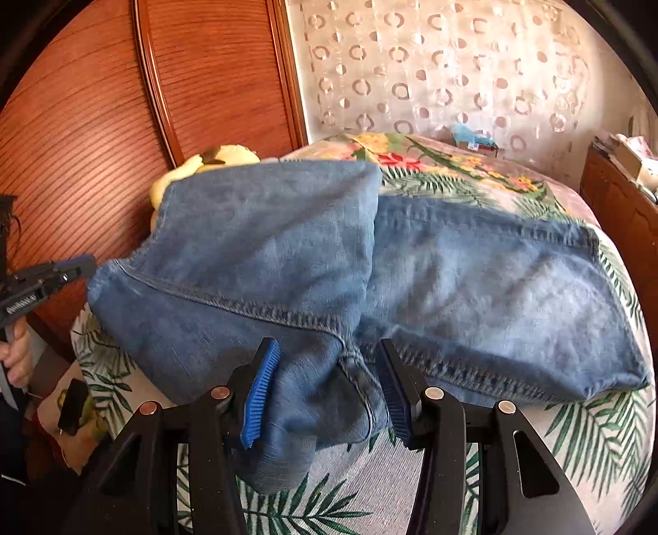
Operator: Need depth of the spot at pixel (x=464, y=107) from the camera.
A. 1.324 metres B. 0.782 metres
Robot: A.
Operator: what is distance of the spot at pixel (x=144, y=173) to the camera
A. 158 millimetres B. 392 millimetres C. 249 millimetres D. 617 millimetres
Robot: D.
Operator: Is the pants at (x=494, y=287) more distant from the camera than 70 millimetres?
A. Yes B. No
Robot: A.
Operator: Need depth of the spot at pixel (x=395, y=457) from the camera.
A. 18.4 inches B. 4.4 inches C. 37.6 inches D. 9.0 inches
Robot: B.
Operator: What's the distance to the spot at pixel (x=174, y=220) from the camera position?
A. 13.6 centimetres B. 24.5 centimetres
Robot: B.
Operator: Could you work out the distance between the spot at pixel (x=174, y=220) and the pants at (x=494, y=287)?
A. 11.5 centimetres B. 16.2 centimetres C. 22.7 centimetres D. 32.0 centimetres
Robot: D.
